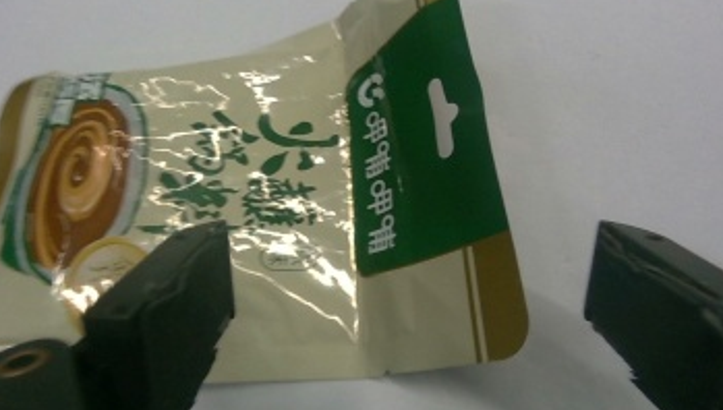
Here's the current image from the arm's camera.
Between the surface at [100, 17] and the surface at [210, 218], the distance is 141mm.
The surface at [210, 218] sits 138mm from the camera.
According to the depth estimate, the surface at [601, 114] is 142mm from the camera.
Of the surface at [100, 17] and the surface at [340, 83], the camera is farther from the surface at [100, 17].
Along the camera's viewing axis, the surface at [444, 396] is 112mm out.
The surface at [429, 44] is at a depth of 126mm.
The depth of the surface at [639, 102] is 142mm.
